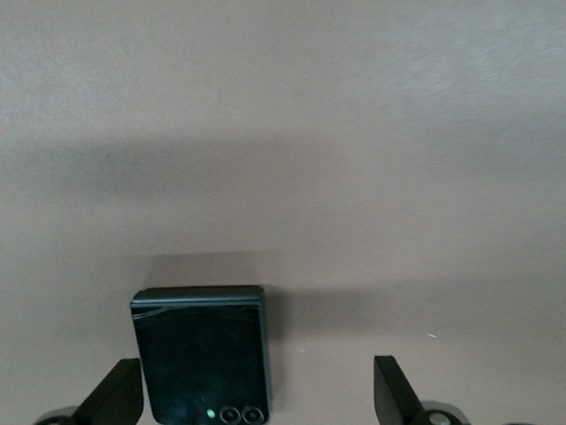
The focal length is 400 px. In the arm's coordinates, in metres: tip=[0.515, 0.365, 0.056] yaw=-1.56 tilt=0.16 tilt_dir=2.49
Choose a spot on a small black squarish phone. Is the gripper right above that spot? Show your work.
Small black squarish phone: pixel (204, 354)
Where the gripper would land: (274, 302)
Gap right in the image: about -0.037 m
Gap up in the image: about -0.024 m
Image right, in the arm's axes = (cos(yaw), sin(yaw)) = (cos(-1.56), sin(-1.56)) = (0.011, -1.000)
Image up, in the arm's axes = (-sin(yaw), cos(yaw)) = (1.000, 0.011)
Move = gap right * image right + gap up * image up = -0.037 * (0.011, -1.000) + (-0.024) * (1.000, 0.011) = (-0.024, 0.037) m
Target = tip + move = (0.515, 0.365) + (-0.024, 0.037) = (0.491, 0.402) m
Length of the move = sqrt((-0.024)^2 + 0.037^2) = 0.044 m
Lined up (within 0.02 m)? 0.044 >= 0.02, so no
